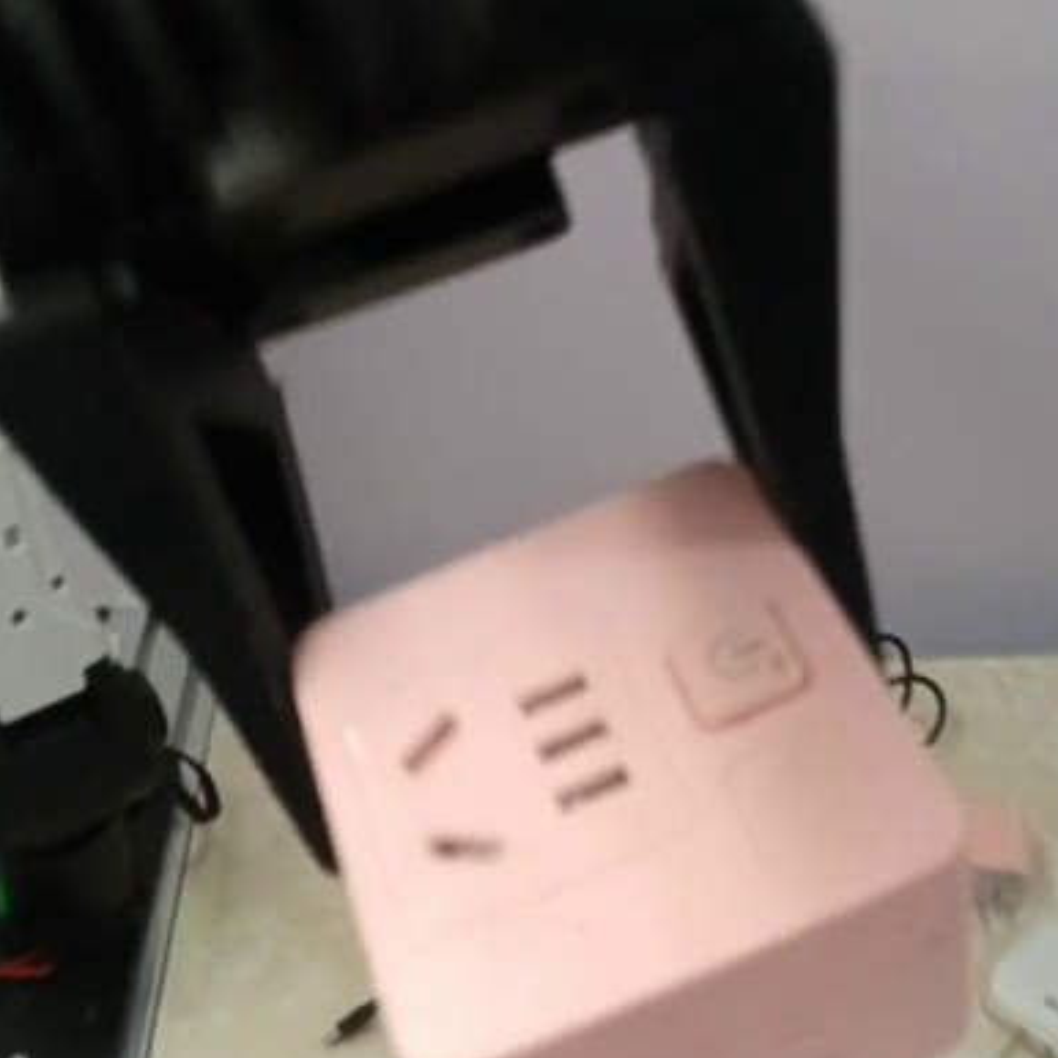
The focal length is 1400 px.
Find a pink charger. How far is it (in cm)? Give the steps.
Location: (650, 831)
Opposite edges: (353, 910), (916, 744)
Size in pixels = √((916 - 353)² + (910 - 744)²) = 587 px
Real size ≈ 5.7 cm
Distance = focal length × real size / size in pixels = 1400 × 5.7 / 587 = 13.6 cm
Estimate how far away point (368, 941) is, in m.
0.130
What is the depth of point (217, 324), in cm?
19.0
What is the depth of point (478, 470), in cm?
71.9
